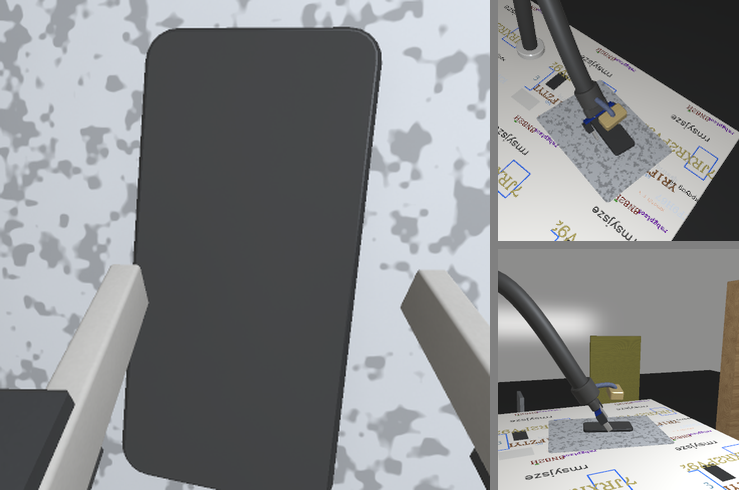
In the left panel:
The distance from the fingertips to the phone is 1.5 cm.
